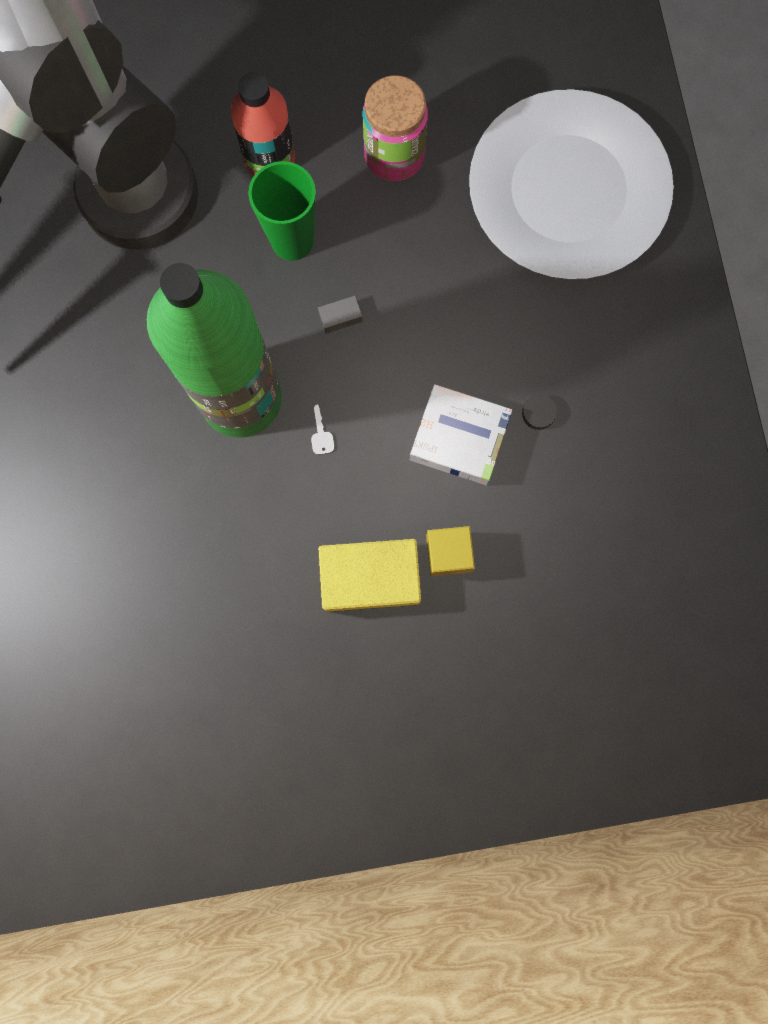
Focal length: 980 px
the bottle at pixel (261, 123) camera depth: 0.984 m
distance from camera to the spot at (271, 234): 1.001 m
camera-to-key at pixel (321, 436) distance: 1.033 m
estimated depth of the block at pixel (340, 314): 1.041 m
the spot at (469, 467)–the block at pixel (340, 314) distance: 0.217 m
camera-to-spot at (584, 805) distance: 0.973 m
